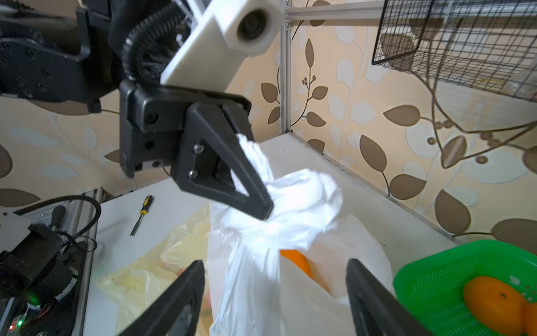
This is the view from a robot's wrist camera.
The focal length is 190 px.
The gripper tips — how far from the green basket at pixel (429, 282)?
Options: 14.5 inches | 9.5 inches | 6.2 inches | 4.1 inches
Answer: 14.5 inches
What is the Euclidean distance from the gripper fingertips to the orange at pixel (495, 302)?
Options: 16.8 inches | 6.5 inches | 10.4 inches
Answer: 16.8 inches
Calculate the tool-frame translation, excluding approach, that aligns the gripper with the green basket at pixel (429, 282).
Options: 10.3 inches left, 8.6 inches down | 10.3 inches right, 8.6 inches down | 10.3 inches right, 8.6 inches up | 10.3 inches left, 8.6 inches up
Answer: 10.3 inches right, 8.6 inches down
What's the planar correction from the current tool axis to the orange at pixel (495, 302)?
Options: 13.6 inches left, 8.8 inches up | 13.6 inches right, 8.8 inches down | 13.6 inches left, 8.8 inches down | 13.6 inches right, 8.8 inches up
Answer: 13.6 inches right, 8.8 inches down
